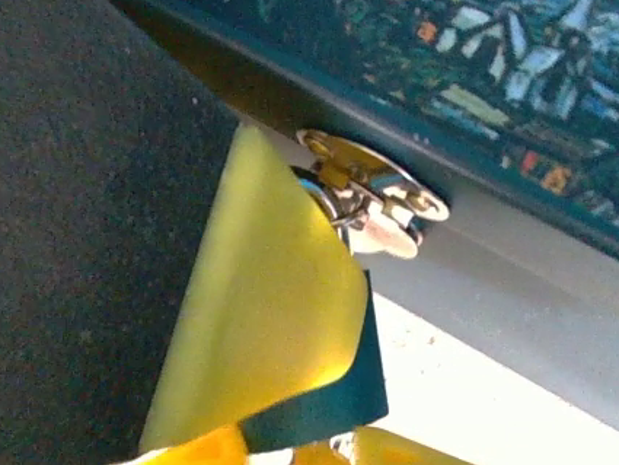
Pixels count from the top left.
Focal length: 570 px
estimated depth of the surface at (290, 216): 6.5 cm
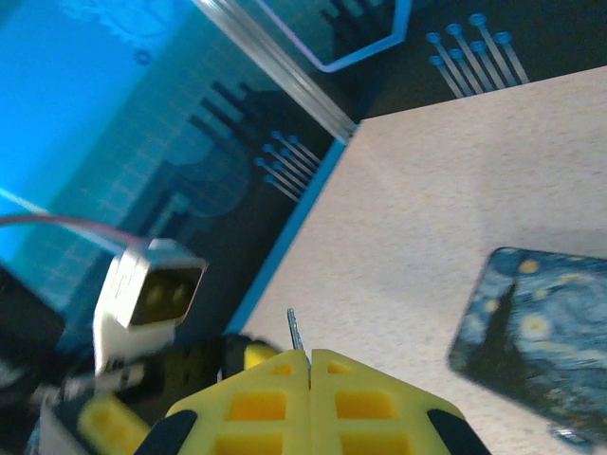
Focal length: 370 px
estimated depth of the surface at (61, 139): 62.8 cm
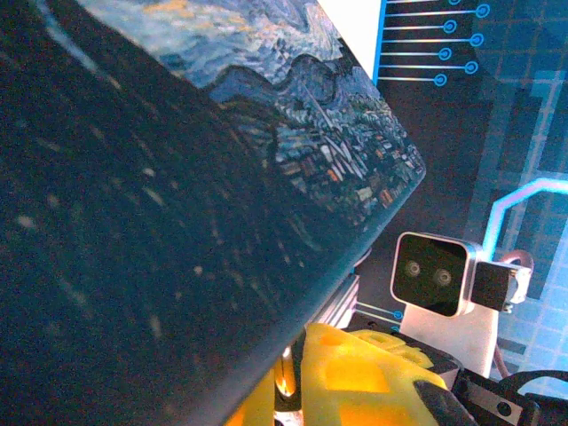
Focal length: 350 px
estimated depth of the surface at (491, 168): 52.5 cm
